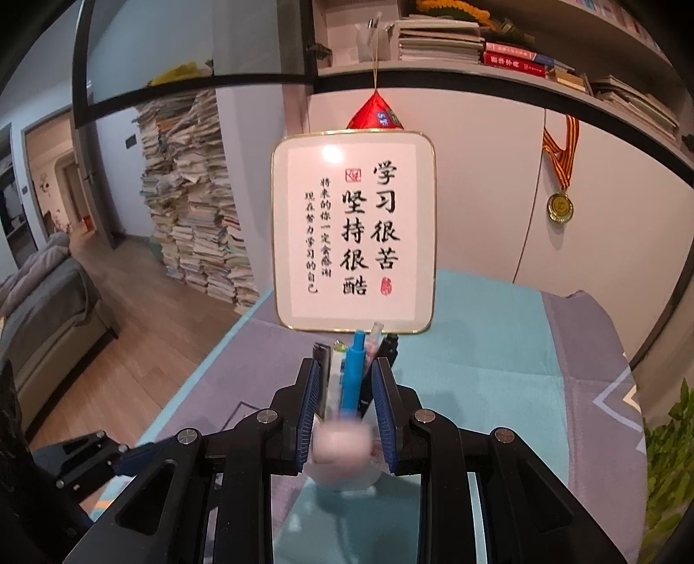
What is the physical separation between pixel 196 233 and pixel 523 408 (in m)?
1.281

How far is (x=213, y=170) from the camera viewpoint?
786 millimetres

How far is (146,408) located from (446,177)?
48.51 inches

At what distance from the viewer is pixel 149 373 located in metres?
0.899

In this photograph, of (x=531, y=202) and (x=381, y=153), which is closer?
(x=381, y=153)

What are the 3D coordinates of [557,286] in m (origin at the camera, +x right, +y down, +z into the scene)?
(0.517, -0.023, 0.500)

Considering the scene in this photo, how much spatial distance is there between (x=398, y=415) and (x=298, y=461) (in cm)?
3.5

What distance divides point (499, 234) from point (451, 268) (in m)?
0.151

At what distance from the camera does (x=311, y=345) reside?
0.315 m

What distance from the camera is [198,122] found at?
27.00 inches

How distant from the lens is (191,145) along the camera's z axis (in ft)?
2.489

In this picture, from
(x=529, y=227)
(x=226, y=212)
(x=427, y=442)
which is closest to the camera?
(x=427, y=442)

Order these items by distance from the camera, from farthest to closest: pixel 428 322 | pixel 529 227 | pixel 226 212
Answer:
pixel 226 212 > pixel 529 227 > pixel 428 322

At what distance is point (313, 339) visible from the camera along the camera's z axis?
1.065ft

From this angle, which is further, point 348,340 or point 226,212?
point 226,212

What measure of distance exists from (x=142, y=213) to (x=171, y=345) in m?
1.669

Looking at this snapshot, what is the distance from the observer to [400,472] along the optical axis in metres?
0.066

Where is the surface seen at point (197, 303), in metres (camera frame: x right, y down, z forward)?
(-0.773, 0.034, 1.256)

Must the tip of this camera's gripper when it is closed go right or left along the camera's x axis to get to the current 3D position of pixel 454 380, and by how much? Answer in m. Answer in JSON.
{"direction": "right", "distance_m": 0.118}

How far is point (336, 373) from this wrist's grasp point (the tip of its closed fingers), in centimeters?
3.3

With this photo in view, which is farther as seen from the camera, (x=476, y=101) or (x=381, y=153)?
(x=476, y=101)

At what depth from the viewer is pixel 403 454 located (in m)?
0.066

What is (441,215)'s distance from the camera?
21.69 inches

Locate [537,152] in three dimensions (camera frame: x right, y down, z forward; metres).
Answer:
(0.380, -0.284, 0.368)

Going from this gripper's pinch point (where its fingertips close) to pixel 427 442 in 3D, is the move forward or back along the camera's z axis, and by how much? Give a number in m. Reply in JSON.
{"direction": "back", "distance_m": 0.060}

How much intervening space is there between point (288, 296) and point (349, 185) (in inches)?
5.98

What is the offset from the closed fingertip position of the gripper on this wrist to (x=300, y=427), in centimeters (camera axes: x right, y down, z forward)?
(-1.5, 0.4, -5.4)
